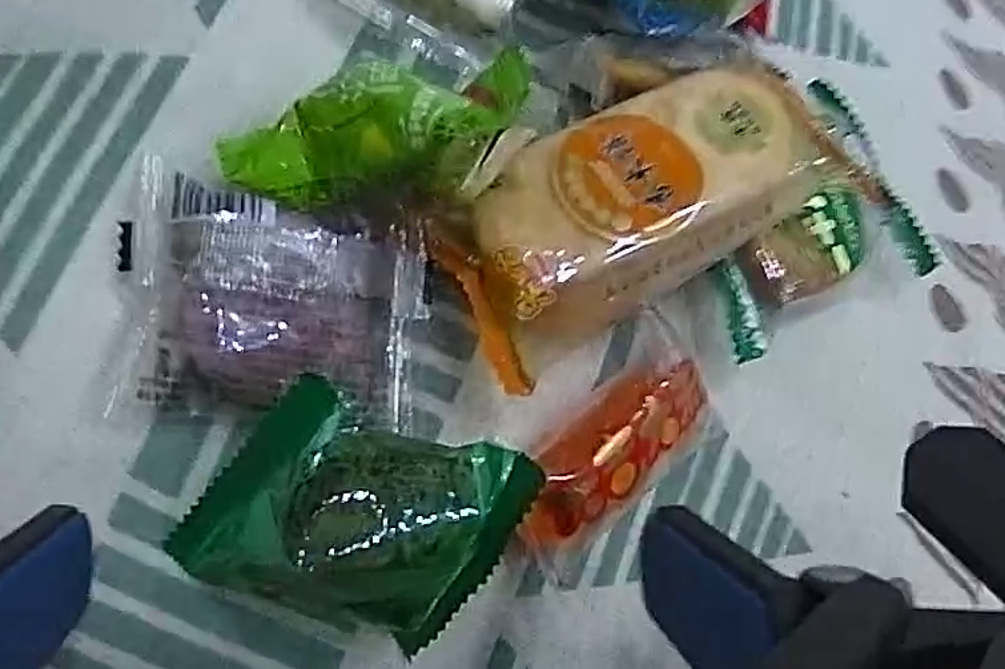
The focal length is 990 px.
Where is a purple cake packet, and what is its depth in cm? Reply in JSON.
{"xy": [268, 289], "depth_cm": 17.7}
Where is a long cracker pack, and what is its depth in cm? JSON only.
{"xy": [660, 196], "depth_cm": 19.1}
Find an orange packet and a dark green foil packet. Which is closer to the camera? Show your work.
Orange packet: at (614, 455), depth ~ 18.4 cm
Dark green foil packet: at (368, 528), depth ~ 14.5 cm
Depths: 14.5 < 18.4
Answer: dark green foil packet
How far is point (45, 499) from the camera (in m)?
0.172
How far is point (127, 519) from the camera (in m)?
0.175
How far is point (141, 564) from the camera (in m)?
0.174
